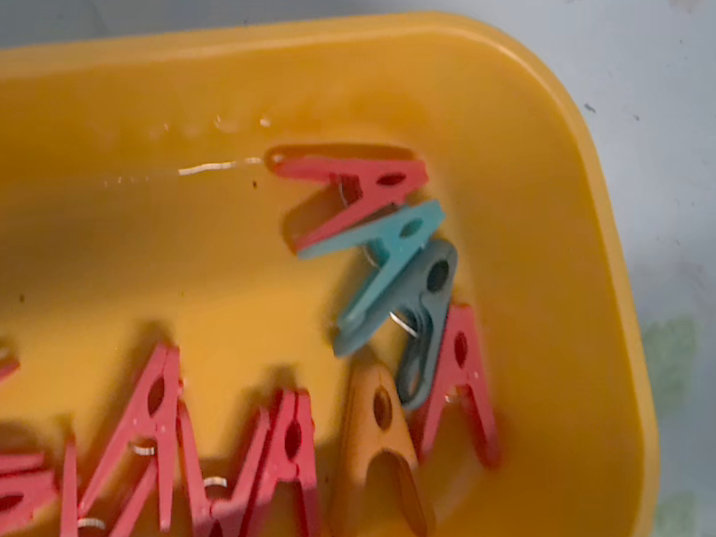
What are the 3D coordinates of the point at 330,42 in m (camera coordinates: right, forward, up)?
(-0.009, 0.163, 0.057)

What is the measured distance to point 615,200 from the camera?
0.928ft

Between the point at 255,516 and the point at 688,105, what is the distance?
257 millimetres

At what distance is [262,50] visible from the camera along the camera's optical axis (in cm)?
15.5

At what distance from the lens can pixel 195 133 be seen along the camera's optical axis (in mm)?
185

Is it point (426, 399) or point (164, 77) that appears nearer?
point (164, 77)

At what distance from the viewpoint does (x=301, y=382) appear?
0.213 m

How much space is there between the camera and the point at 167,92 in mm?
157

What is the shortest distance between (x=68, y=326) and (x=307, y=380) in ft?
0.276

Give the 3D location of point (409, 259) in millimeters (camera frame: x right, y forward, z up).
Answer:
(16, 228, 3)

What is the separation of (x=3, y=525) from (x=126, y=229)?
92 mm

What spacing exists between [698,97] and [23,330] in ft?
0.999

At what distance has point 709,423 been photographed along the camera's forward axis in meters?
0.293

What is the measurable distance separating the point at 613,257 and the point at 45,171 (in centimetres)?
17.1

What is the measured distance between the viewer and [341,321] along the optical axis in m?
0.217

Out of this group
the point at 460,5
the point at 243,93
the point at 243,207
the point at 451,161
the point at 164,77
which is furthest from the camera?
the point at 460,5

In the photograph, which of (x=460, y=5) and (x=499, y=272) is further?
(x=460, y=5)

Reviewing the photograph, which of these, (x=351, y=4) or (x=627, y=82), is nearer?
(x=351, y=4)

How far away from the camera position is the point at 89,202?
0.610 feet

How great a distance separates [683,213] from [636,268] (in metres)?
0.037

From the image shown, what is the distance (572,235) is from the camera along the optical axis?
0.195 metres

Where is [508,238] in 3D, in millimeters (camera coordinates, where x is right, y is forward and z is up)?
(49, 219, 10)

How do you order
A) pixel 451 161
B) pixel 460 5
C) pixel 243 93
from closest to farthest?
pixel 243 93 < pixel 451 161 < pixel 460 5
